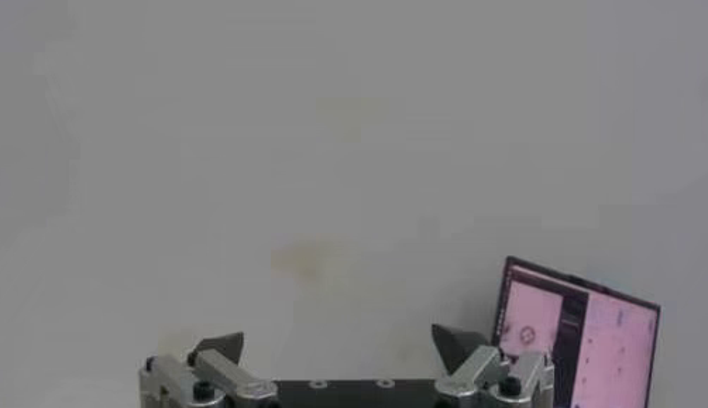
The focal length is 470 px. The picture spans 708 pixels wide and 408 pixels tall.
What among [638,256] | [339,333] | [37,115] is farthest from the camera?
[638,256]

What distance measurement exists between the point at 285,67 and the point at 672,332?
3.131 ft

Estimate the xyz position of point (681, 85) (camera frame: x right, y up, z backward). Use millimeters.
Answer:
(686, 247, -1038)

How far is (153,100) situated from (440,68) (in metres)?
0.493

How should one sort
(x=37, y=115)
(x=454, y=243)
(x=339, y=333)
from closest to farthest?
(x=37, y=115) < (x=339, y=333) < (x=454, y=243)

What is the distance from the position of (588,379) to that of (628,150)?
46.8 centimetres

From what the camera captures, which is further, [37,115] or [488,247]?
[488,247]

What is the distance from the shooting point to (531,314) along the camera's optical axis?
2.606ft

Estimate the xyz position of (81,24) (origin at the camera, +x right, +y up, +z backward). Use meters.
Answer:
(-0.397, 0.260, -0.657)

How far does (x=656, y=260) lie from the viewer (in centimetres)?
100.2

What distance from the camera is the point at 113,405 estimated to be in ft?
2.084

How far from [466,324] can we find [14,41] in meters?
0.843

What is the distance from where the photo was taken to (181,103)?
0.700 m

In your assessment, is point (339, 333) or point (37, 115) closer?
point (37, 115)

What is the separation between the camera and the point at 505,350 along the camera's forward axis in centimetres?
76.6

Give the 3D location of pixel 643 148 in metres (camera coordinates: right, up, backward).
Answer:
(0.594, 0.111, -1.003)

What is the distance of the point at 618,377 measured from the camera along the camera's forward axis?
856mm

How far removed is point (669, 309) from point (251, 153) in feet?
3.013

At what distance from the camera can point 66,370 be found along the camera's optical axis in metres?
0.620

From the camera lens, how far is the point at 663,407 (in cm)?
99.4

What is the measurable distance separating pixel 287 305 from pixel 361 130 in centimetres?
31.7

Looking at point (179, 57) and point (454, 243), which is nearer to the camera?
point (179, 57)

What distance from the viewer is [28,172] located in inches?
24.49
